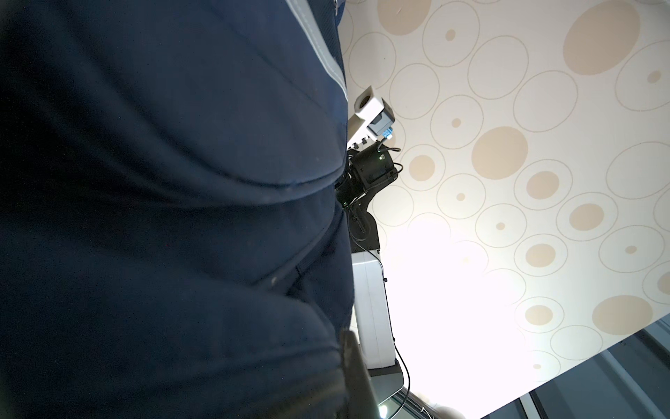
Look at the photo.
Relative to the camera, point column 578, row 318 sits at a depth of 571 mm.
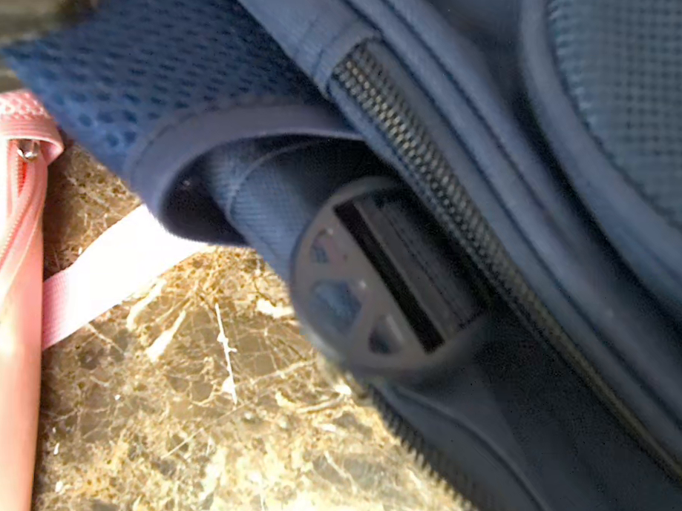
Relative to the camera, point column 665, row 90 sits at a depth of 78 mm.
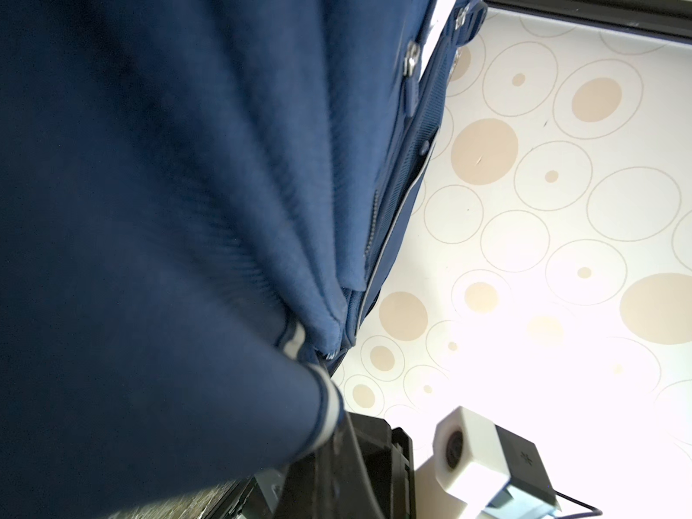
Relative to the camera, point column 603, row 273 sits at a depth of 507 mm.
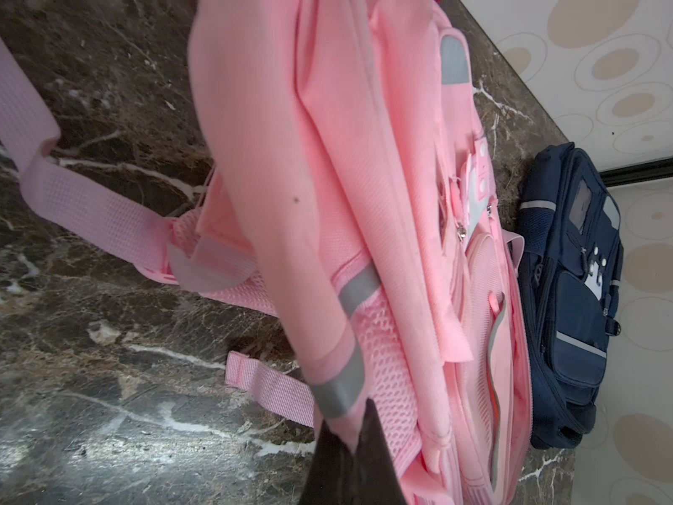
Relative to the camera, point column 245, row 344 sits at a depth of 230 mm.
